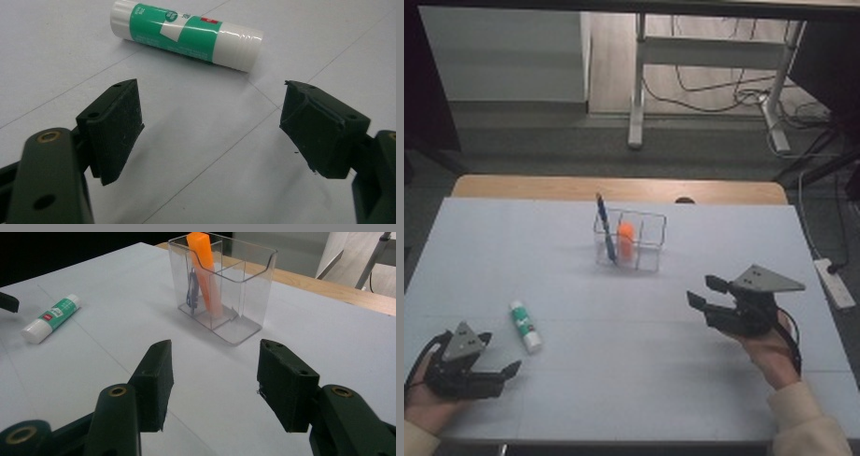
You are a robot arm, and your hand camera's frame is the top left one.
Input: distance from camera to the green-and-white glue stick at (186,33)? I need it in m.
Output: 0.122 m
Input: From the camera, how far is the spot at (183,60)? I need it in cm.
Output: 14.0 cm
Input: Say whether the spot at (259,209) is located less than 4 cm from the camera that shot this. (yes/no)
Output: no
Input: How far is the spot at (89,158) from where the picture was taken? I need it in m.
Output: 0.074 m
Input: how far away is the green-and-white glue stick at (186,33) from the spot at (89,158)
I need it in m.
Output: 0.086 m
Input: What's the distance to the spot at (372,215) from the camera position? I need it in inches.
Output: 2.3 in
